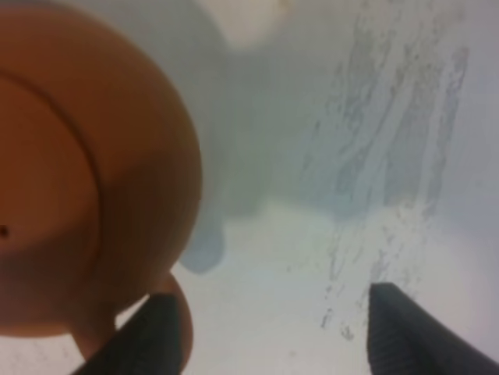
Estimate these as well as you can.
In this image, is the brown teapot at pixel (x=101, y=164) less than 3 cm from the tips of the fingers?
no
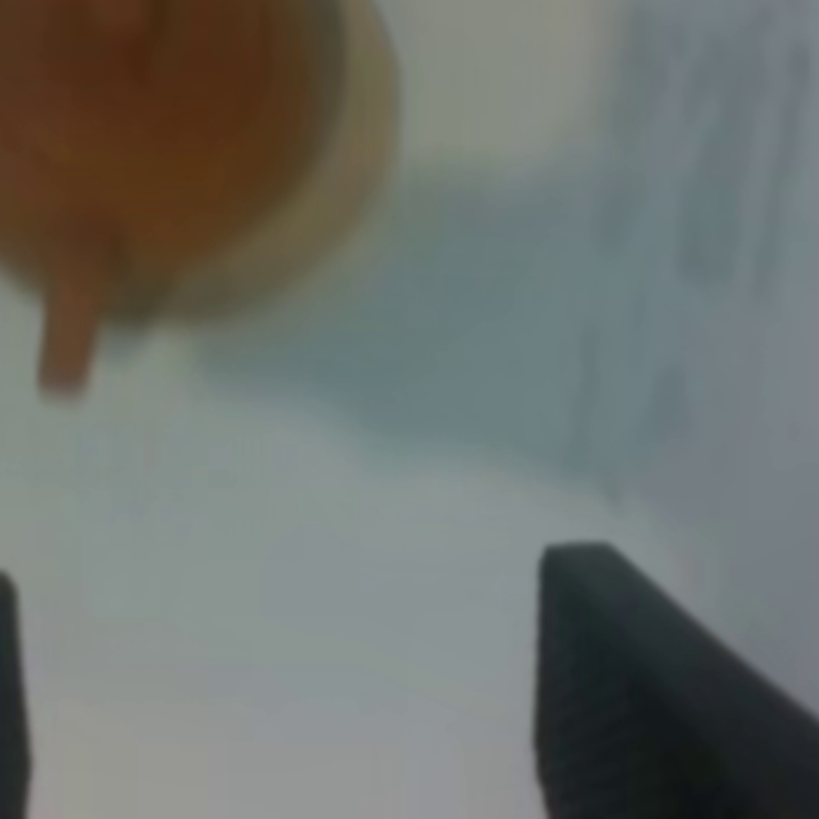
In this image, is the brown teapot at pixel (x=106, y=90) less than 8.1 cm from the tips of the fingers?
no
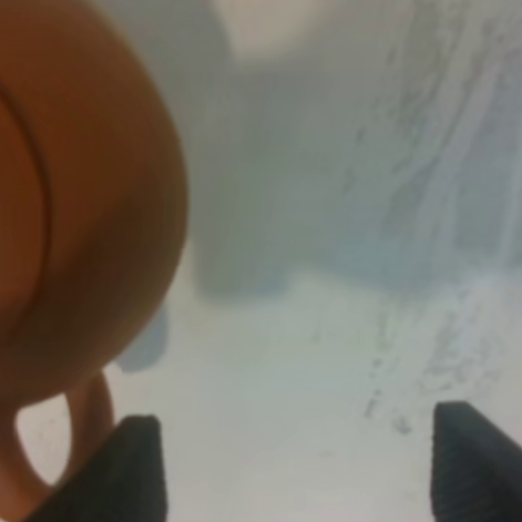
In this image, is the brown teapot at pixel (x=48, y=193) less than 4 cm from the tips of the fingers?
no
